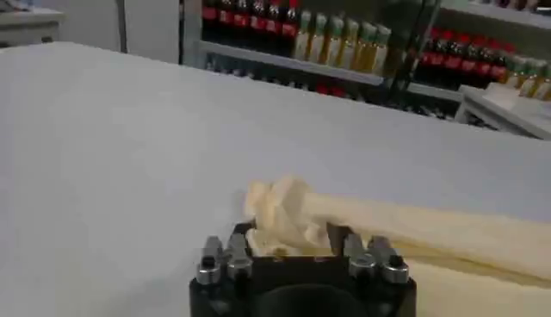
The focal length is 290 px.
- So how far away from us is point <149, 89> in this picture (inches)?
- roughly 16.3 inches
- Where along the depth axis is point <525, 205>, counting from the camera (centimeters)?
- roughly 32.1 centimeters
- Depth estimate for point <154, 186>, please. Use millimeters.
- roughly 238 millimeters
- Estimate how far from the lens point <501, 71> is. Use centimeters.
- roughly 128.4 centimeters
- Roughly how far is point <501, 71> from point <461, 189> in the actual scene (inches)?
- roughly 52.6 inches
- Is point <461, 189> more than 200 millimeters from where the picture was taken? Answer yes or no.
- yes
